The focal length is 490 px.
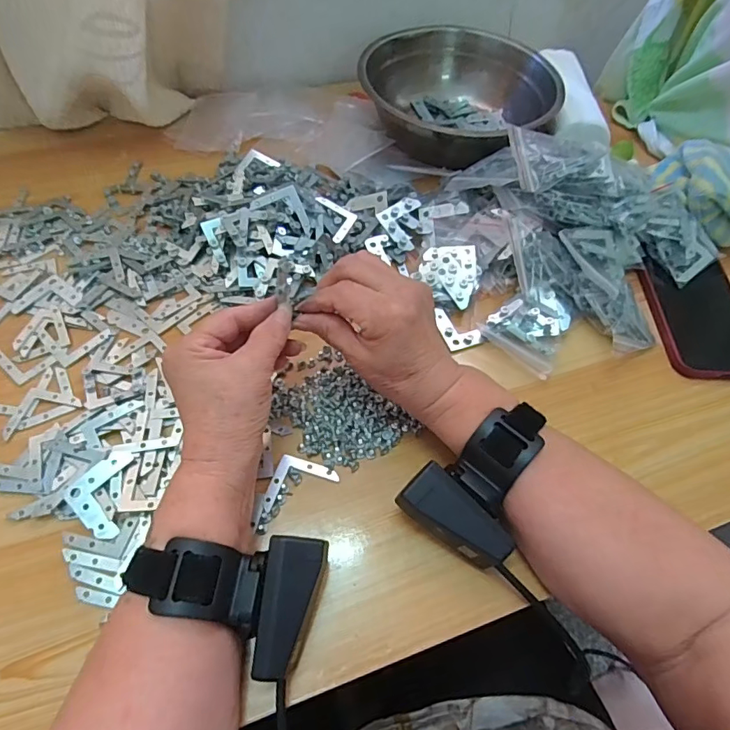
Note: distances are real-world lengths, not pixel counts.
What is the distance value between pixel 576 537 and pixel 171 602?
21.7cm

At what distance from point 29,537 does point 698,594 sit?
38.9 cm

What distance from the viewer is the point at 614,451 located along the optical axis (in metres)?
0.367

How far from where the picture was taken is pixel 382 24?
1.966 ft

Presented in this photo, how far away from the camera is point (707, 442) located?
375mm

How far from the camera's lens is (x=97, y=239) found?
451mm

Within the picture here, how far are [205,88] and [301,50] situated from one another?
0.126m

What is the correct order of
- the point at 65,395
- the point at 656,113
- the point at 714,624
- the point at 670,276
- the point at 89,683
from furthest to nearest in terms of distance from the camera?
the point at 656,113 → the point at 670,276 → the point at 65,395 → the point at 714,624 → the point at 89,683

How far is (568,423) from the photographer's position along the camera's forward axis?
0.373 meters

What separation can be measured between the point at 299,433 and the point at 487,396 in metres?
0.135

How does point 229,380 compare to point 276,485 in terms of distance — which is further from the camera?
point 276,485

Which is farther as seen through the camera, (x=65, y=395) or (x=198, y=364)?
(x=65, y=395)

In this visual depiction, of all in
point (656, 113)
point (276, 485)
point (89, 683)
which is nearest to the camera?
point (89, 683)

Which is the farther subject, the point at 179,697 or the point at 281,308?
the point at 281,308

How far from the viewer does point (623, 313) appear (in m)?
0.408

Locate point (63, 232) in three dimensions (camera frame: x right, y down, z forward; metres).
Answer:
(-0.284, -0.125, 0.457)

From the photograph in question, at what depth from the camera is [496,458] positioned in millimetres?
288

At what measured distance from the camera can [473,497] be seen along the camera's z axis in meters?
0.294

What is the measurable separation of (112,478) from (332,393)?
159 mm

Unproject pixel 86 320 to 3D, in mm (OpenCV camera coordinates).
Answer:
(-229, -36, 399)

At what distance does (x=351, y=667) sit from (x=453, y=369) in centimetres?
18.7

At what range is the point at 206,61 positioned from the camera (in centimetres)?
54.5

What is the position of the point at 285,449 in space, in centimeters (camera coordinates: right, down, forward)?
(-5.6, 6.0, 34.4)
